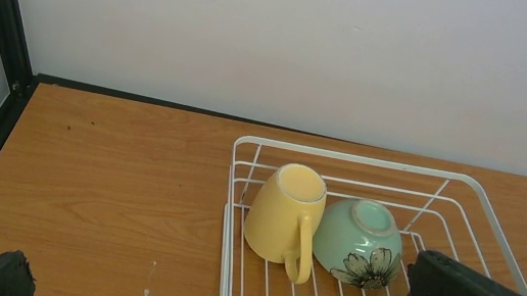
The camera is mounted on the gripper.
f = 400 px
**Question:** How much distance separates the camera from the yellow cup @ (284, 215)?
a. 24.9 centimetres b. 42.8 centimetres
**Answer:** b. 42.8 centimetres

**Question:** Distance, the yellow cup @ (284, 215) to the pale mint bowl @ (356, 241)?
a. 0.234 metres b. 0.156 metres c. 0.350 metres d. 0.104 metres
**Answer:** d. 0.104 metres

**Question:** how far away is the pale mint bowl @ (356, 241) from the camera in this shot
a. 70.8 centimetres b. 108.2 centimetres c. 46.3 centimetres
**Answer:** c. 46.3 centimetres

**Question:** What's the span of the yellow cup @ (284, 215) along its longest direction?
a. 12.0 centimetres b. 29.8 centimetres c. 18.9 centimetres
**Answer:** a. 12.0 centimetres

